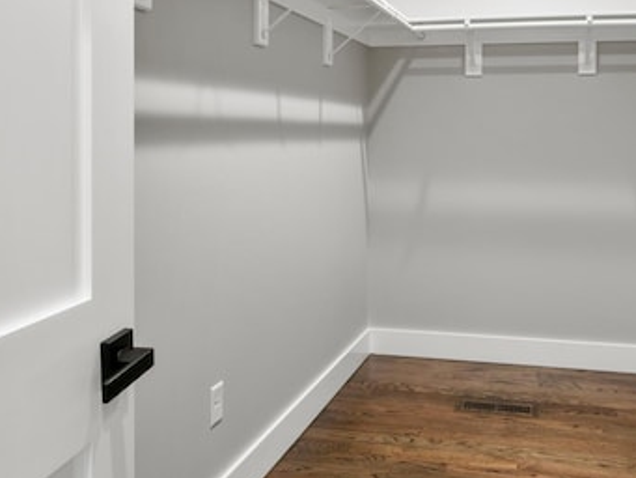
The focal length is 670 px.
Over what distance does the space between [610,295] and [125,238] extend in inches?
113

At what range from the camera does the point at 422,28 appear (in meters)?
2.99

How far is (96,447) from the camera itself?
0.86m

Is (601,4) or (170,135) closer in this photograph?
(170,135)

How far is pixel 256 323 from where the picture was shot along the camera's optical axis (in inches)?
90.2

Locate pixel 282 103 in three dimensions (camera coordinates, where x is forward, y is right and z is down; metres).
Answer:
(2.37, -0.12, -0.49)

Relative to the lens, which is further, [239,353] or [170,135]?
[239,353]

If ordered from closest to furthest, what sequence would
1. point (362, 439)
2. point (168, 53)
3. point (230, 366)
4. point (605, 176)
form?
point (168, 53) → point (230, 366) → point (362, 439) → point (605, 176)

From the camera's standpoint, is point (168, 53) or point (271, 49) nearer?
point (168, 53)

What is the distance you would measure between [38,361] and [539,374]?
2.88 metres

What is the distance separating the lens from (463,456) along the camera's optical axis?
2.46m

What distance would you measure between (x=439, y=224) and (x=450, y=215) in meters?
0.08

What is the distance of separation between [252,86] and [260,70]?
0.08 meters

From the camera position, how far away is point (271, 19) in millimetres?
2253

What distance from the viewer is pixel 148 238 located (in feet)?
5.45

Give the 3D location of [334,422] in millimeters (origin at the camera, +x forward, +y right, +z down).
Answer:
(2779, 78, 723)

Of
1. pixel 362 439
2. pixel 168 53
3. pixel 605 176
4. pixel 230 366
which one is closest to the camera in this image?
pixel 168 53

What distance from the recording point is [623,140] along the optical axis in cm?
307

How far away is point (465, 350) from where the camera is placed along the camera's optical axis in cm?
346

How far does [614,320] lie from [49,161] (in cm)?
306

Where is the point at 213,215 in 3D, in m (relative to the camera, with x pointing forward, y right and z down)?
(1.95, -0.29, -0.07)

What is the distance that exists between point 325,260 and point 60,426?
2.16 metres

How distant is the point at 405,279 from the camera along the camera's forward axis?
3.53 metres
